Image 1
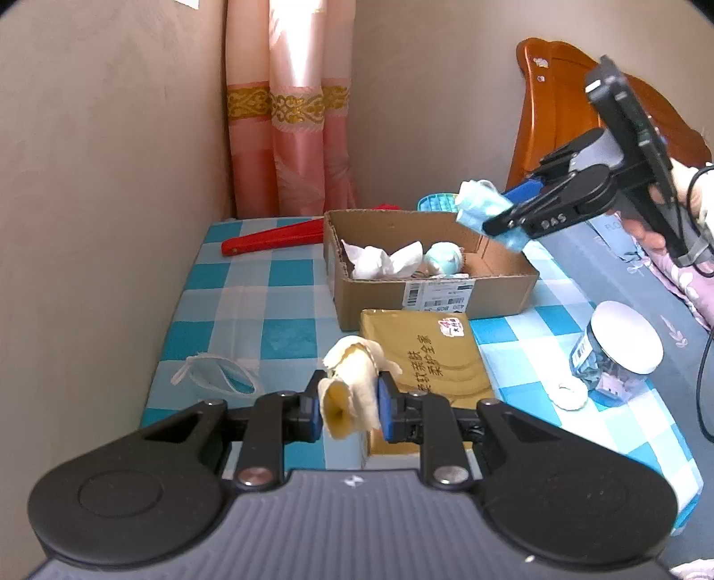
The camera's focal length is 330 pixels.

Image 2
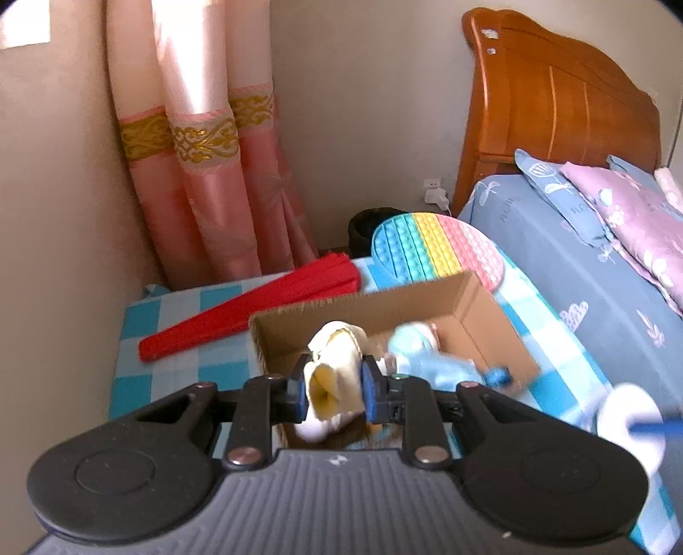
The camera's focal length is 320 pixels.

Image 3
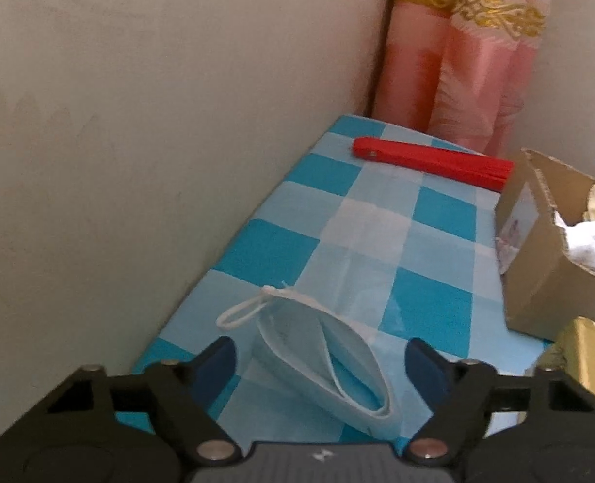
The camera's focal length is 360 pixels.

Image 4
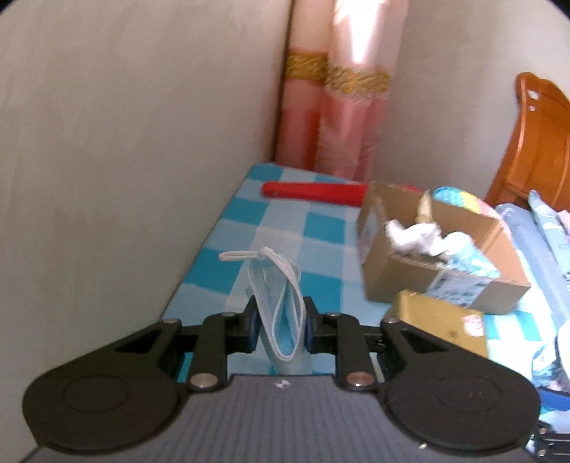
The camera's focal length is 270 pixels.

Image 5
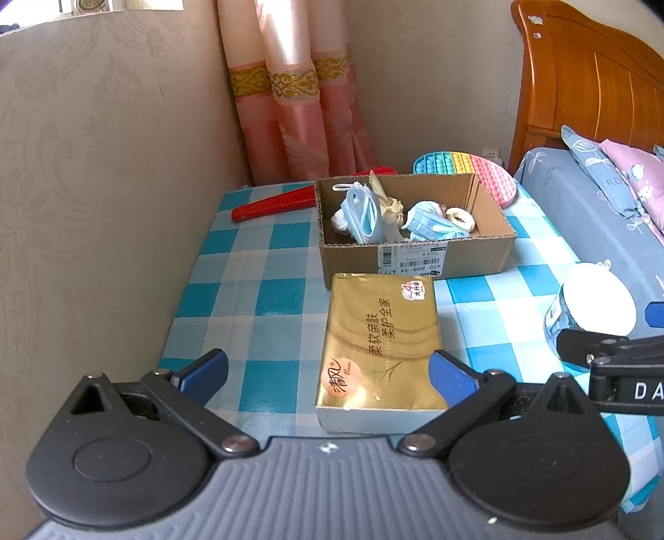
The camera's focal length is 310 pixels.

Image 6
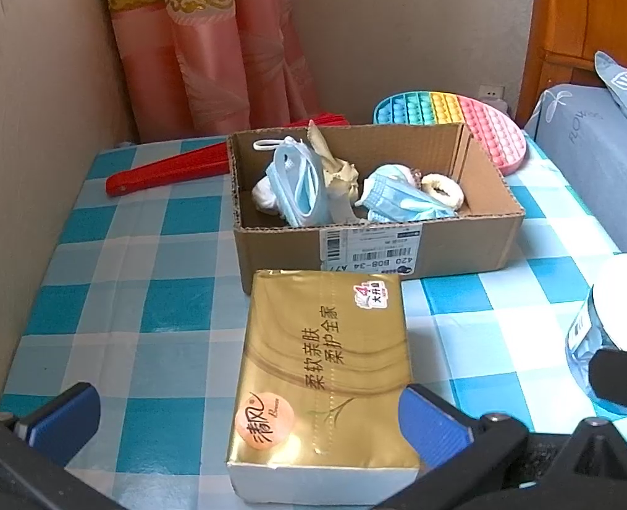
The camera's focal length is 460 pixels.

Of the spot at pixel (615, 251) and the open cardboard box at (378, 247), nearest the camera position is the open cardboard box at (378, 247).
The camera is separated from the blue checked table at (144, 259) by 379 mm.
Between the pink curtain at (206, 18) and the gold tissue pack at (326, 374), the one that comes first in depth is the gold tissue pack.
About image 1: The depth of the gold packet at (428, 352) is 238 mm.
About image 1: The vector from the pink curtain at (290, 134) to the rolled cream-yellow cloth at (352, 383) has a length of 474 mm.
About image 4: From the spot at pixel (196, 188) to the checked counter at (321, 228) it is 168 mm.
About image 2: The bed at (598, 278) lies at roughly 578 mm from the camera.
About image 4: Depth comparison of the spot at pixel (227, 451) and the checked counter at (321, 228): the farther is the checked counter at (321, 228).
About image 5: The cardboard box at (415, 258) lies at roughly 312 mm from the camera.
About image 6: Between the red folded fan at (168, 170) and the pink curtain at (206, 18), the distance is 194 mm.
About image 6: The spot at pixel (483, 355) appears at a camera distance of 311 mm.
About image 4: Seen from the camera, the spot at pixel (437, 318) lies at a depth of 176 mm.
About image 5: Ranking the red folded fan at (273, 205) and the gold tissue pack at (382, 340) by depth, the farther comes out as the red folded fan.
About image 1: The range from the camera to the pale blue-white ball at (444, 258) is 372 mm.
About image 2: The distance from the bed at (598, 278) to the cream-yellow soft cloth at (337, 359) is 772 mm.
